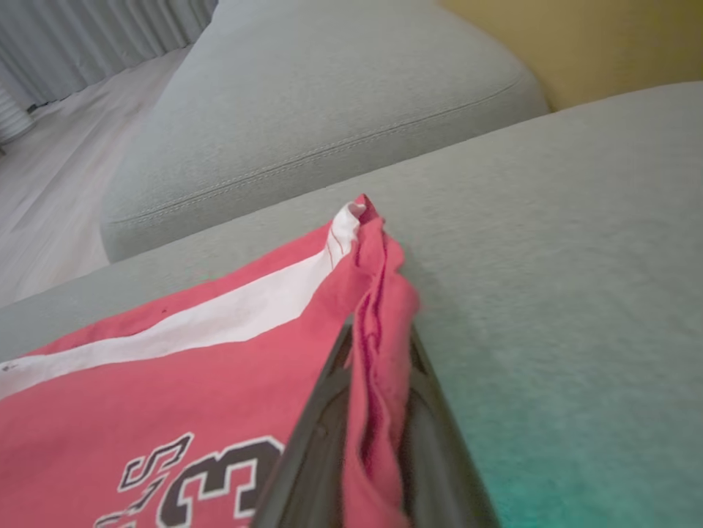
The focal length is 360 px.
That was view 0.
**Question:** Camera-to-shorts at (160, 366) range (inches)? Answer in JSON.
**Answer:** {"result_in": 6.1}

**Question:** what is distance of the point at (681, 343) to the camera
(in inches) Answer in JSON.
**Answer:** {"result_in": 4.5}

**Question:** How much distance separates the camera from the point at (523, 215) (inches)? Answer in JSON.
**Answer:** {"result_in": 7.2}

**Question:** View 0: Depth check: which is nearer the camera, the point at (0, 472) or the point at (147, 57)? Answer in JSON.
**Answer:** {"result": "point at (0, 472)"}

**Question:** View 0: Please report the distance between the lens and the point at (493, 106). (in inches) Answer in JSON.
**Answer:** {"result_in": 15.5}

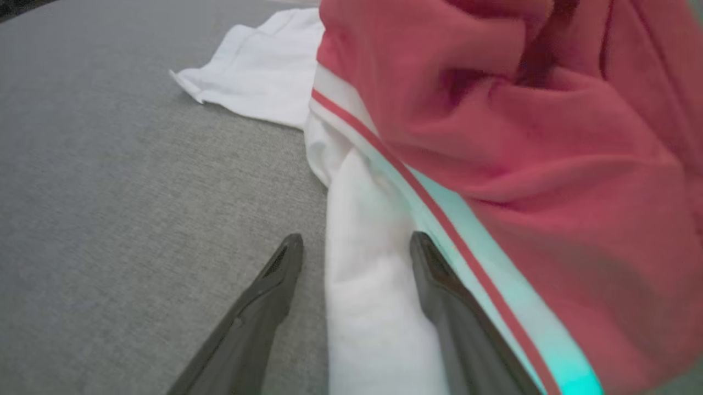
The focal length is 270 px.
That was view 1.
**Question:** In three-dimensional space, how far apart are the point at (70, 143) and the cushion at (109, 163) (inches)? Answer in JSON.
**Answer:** {"result_in": 1.6}

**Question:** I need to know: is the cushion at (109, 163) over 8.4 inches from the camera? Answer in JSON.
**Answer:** {"result": false}

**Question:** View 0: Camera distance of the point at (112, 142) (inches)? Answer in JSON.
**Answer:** {"result_in": 69.5}

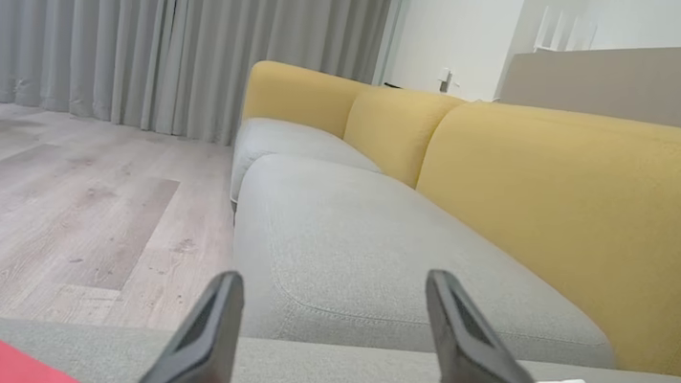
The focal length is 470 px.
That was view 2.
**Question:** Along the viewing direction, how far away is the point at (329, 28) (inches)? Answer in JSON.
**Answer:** {"result_in": 138.0}

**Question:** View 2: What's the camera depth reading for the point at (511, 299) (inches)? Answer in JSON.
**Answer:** {"result_in": 28.0}

